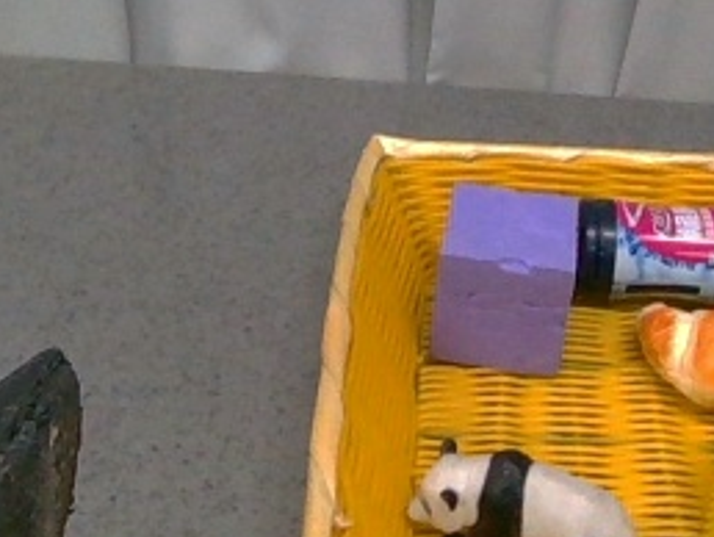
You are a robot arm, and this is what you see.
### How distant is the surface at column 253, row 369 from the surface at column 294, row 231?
I'd say 107 millimetres.

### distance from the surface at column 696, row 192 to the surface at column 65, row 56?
Close to 426 millimetres.

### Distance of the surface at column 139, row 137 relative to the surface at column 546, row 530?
That's roughly 381 millimetres.

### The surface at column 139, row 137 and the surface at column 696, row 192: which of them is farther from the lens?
Probably the surface at column 139, row 137.

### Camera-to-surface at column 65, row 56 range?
741 millimetres, roughly.

